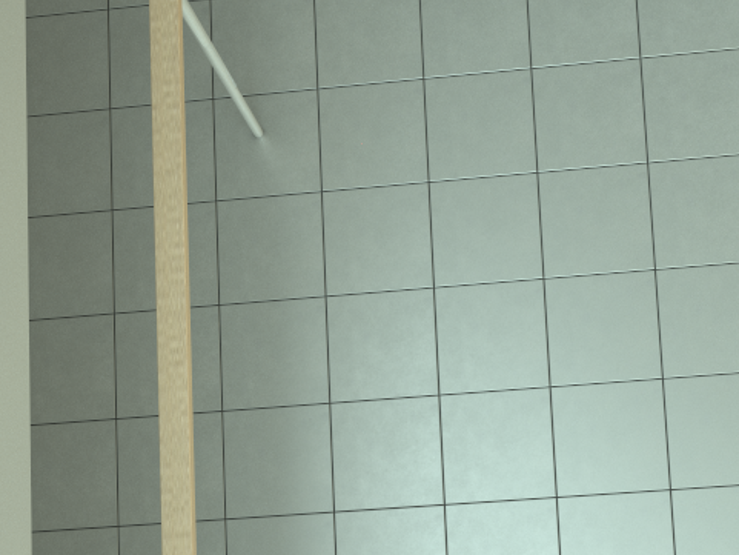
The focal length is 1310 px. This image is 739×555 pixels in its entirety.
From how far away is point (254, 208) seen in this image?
4.09 m

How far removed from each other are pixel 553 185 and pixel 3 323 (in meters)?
1.96

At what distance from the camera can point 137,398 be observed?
13.0 feet

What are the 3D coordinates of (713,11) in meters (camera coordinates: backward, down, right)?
(-4.03, -0.77, 1.02)

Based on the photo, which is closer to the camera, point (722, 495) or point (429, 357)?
point (722, 495)

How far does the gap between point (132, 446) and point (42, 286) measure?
58 cm

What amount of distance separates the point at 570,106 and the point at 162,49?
50.8 inches

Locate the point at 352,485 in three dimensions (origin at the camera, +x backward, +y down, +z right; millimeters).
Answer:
(-3765, 596, -52)

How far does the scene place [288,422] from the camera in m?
3.86

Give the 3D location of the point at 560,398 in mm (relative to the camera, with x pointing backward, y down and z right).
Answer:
(-3742, 344, 546)

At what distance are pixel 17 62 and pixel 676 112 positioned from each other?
2.02 m

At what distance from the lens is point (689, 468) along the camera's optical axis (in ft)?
11.9

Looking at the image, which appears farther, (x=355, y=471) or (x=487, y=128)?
(x=487, y=128)

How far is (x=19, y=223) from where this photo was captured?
2566 mm

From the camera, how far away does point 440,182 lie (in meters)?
4.01

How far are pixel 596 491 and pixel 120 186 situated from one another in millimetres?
1721

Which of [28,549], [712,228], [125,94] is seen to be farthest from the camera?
[125,94]

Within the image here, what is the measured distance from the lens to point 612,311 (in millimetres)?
3796

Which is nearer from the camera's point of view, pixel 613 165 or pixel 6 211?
pixel 6 211

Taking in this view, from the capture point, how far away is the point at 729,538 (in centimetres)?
353

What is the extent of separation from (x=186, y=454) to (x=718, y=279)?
1670mm

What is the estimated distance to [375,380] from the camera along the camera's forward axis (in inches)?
152

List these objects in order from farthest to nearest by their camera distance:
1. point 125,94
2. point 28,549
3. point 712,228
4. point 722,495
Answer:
point 125,94 → point 712,228 → point 722,495 → point 28,549
